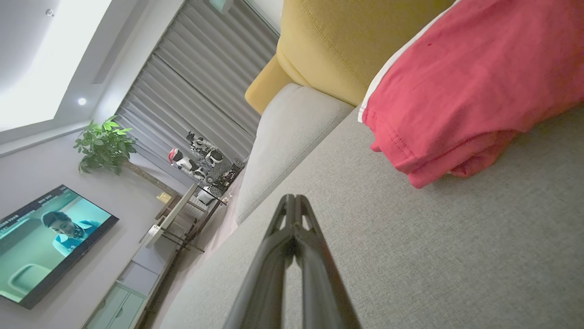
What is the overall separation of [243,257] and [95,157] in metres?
3.666

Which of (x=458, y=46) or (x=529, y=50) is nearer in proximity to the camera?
(x=529, y=50)

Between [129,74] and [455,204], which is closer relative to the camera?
[455,204]

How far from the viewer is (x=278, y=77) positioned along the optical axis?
8.828ft

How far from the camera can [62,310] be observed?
1785mm

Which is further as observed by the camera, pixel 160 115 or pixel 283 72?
pixel 160 115

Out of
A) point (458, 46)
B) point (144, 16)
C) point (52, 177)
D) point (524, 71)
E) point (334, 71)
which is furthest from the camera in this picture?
point (144, 16)

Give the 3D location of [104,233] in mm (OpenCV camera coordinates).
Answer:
(-2115, 572, 2475)

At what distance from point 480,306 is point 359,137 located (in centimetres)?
25.5

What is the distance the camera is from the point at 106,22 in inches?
100.12

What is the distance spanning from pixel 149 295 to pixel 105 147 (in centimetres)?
214.8

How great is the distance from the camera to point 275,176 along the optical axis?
723 millimetres

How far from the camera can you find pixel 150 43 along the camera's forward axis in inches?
123.36

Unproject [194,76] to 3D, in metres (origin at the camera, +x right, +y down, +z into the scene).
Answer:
(-1.508, -1.643, 3.433)

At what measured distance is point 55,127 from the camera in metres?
2.954

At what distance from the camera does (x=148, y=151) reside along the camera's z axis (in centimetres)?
388.9

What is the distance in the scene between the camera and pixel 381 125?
22.1cm

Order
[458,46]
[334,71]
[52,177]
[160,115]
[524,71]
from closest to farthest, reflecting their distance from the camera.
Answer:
[524,71] < [458,46] < [334,71] < [52,177] < [160,115]

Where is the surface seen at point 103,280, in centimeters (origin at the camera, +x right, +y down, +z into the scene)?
(-188.9, 97.4, 218.2)

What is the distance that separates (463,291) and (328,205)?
165mm

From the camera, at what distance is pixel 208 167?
145.46 inches

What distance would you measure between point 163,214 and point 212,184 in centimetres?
80.9

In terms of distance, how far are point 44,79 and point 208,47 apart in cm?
197.1
